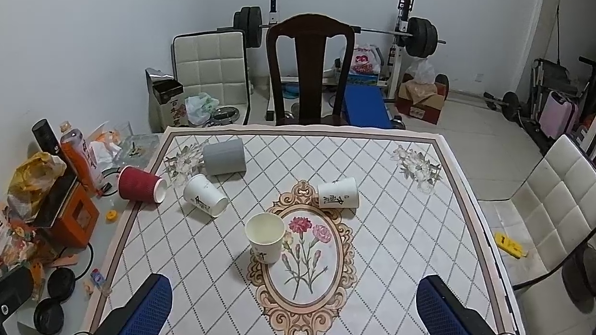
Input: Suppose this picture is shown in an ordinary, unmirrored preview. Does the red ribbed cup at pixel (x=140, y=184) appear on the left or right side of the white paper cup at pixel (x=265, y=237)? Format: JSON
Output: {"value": "left"}
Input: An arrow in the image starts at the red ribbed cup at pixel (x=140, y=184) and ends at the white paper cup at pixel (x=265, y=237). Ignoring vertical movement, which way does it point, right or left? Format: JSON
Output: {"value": "right"}
